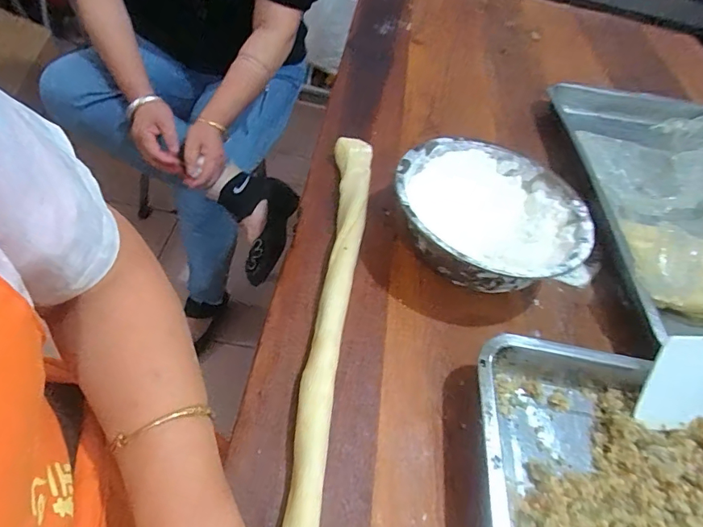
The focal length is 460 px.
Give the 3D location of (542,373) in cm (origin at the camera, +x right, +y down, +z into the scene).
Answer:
(18.5, 10.7, 44.6)

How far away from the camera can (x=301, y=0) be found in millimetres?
822

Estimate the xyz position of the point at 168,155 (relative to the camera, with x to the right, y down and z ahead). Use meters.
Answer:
(-0.285, -0.168, 0.715)

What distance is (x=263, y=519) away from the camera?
0.343 metres

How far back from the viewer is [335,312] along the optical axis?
46.2 centimetres

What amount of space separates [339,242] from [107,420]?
0.944ft

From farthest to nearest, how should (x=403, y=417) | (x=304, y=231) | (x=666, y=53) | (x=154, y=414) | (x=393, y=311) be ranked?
(x=666, y=53), (x=304, y=231), (x=393, y=311), (x=403, y=417), (x=154, y=414)

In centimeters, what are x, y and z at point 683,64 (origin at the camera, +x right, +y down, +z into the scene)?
(78.9, -47.3, 109.6)

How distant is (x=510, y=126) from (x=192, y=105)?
860 millimetres

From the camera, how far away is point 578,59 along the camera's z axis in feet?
4.014

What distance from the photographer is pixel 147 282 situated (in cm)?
31.7

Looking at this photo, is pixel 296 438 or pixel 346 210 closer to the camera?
pixel 296 438

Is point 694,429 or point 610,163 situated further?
point 610,163

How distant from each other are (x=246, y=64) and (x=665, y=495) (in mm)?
816

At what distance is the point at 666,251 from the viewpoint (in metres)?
0.482

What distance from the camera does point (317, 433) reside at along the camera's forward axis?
1.235 ft

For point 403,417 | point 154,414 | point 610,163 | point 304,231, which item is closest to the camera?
point 154,414

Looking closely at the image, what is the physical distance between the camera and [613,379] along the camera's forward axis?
451 mm

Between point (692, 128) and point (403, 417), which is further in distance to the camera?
point (692, 128)

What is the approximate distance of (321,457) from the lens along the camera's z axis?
1.193 feet

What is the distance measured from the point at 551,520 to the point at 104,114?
2.635 feet

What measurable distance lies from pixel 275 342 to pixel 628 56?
1.216 metres

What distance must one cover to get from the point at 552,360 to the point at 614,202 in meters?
0.301
